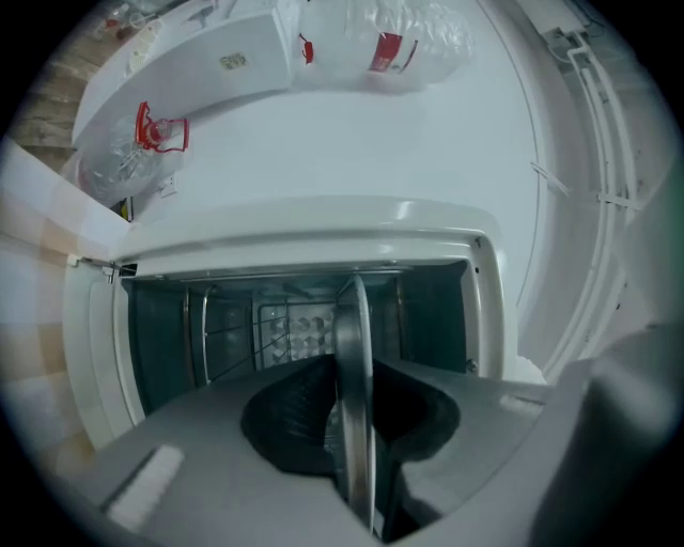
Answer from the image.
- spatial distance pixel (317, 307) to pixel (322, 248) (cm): 25.2
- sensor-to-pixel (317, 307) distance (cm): 30.0
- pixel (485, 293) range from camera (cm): 6.5
